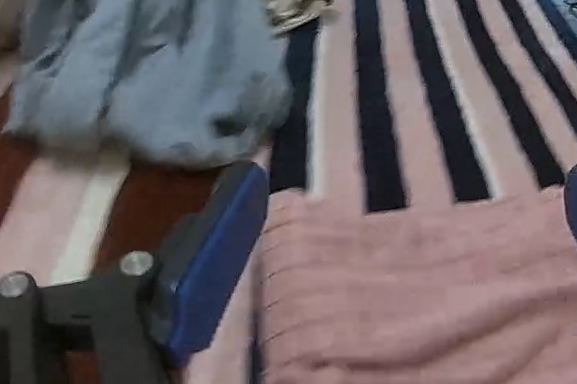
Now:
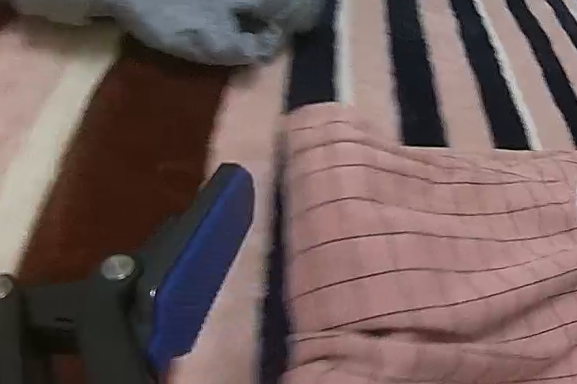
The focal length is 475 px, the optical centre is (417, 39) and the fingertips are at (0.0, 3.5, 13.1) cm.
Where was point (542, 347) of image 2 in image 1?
[494, 366]
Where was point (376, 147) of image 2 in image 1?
[321, 223]
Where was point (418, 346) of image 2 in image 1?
[356, 374]
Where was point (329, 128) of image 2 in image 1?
[286, 212]
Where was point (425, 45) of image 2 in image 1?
[391, 116]
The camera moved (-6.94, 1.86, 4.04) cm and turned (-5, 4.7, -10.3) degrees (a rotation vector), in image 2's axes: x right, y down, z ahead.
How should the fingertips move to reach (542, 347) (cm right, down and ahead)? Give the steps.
In image 1: (494, 366)
Lens distortion: too large to triangulate
Estimated depth ≈ 16.3 cm
Right of the camera ≈ 5.2 cm
Down from the camera ≈ 12.9 cm
Offset = (right, down, depth) - fingertips = (5.2, 12.9, 16.3) - (0.0, 3.5, 13.1) = (5.2, 9.4, 3.2) cm
Between the fingers? no
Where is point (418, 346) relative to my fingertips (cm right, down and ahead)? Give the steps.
In image 1: (356, 374)
Lens distortion: too large to triangulate
Estimated depth ≈ 13.6 cm
Right of the camera ≈ 0.0 cm
Down from the camera ≈ 10.4 cm
Offset = (right, down, depth) - fingertips = (0.0, 10.4, 13.6) - (0.0, 3.5, 13.1) = (0.0, 6.9, 0.5) cm
Between the fingers? no
